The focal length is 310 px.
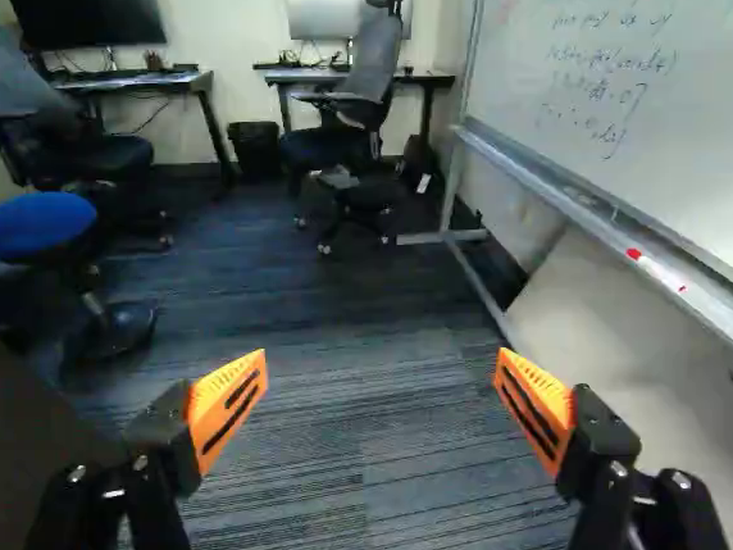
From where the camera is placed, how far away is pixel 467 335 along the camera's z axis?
4.298ft

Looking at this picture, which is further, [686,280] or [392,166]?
[392,166]

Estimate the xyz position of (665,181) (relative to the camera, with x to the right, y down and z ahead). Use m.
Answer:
(0.585, -0.183, 0.585)

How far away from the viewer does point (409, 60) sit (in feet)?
8.057

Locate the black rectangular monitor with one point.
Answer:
[87, 12]

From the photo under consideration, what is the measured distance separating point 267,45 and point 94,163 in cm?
146.7

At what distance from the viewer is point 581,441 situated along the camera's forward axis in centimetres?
10.8

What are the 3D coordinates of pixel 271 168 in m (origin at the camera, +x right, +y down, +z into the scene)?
(-0.790, -0.875, 2.603)

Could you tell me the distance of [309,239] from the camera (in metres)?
1.916

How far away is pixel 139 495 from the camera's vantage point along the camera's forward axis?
0.093 m

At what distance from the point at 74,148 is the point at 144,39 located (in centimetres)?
99.7

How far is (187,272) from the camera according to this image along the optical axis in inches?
65.00

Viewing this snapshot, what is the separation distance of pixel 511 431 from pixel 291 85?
2576 millimetres

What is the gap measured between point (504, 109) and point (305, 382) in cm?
121.3

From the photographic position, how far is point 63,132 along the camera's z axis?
1.626 m

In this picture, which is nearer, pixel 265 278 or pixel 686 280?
pixel 686 280

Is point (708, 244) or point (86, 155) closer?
point (708, 244)

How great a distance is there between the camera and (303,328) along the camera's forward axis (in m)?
1.342
